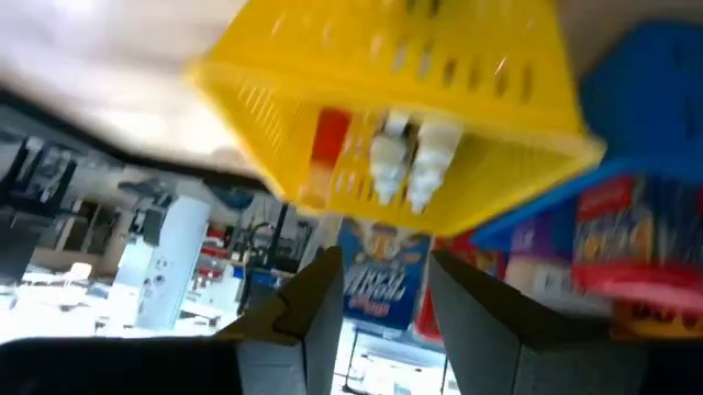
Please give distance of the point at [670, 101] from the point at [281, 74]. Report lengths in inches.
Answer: Looks like 4.1 inches.
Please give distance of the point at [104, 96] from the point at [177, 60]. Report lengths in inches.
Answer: Looks like 5.1 inches.
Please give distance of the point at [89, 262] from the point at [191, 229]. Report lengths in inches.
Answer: Looks like 53.5 inches.
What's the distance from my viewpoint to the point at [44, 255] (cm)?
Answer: I'd estimate 451.3 centimeters.
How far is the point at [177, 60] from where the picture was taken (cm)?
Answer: Approximately 20.6 centimeters.
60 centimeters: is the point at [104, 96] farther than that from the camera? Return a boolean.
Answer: False
